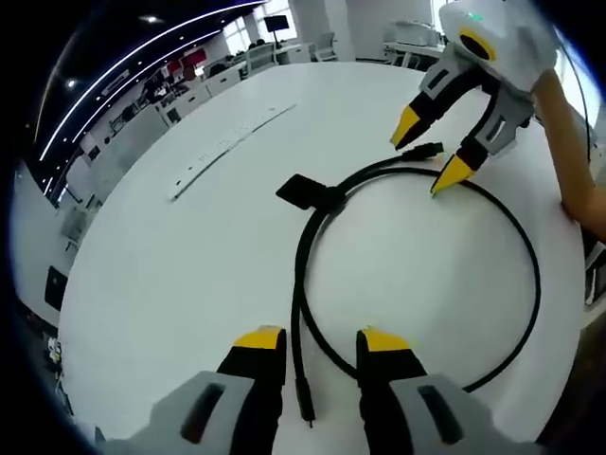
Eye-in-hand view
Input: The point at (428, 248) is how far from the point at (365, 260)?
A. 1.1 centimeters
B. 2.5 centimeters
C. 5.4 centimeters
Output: C
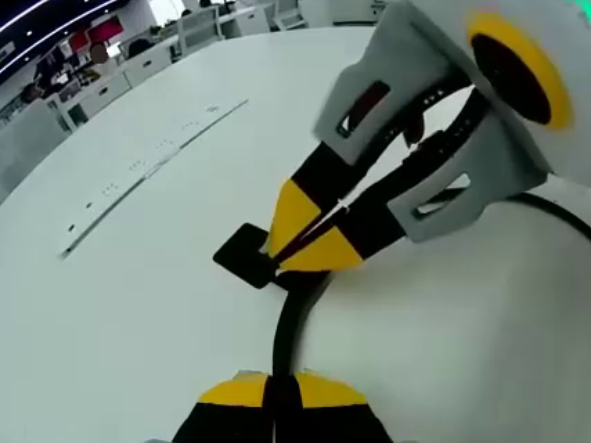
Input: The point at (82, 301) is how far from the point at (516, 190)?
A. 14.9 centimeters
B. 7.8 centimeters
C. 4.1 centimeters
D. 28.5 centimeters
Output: D
